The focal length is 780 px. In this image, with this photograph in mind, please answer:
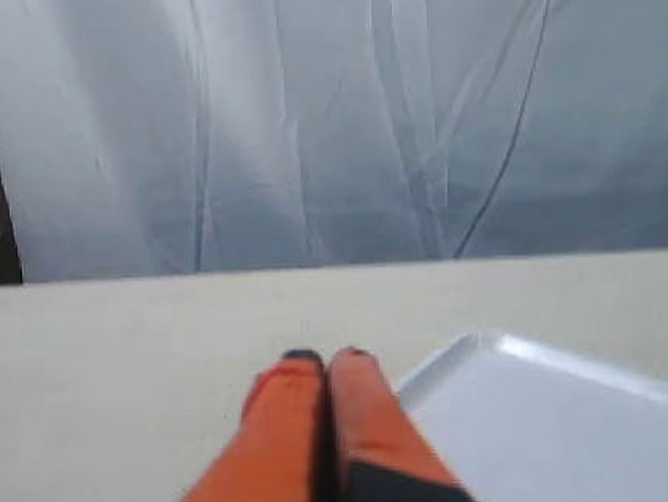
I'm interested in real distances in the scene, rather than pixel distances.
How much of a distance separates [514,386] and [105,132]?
0.499 meters

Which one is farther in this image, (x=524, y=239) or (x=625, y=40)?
(x=524, y=239)

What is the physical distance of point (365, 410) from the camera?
0.318 ft

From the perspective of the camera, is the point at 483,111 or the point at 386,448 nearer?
the point at 386,448

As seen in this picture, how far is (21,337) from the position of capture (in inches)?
24.94

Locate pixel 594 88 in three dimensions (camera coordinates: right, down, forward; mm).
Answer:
(256, -161, 768)

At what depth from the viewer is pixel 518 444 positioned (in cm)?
47.2

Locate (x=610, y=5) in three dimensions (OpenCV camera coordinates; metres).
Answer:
(0.262, -0.233, 0.737)

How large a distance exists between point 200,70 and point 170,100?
0.148 feet

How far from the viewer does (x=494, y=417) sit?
49.6cm

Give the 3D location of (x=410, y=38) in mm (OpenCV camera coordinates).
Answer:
(75, -207, 754)

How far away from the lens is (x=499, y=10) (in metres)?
0.742

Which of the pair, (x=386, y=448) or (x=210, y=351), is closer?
(x=386, y=448)

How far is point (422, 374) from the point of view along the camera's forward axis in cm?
52.6

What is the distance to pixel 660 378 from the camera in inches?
20.56

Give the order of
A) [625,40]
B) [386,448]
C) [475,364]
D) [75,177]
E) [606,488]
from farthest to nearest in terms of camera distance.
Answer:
1. [75,177]
2. [625,40]
3. [475,364]
4. [606,488]
5. [386,448]

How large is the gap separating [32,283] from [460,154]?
491 millimetres

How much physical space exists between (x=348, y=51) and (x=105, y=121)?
26.1cm

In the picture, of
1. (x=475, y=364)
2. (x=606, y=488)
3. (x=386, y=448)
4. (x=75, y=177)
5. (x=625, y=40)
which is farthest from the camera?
(x=75, y=177)

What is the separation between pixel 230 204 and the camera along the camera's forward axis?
0.828 meters

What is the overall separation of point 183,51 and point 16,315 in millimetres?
296

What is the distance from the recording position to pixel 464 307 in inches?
24.81

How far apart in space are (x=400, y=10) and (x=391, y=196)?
0.190 metres
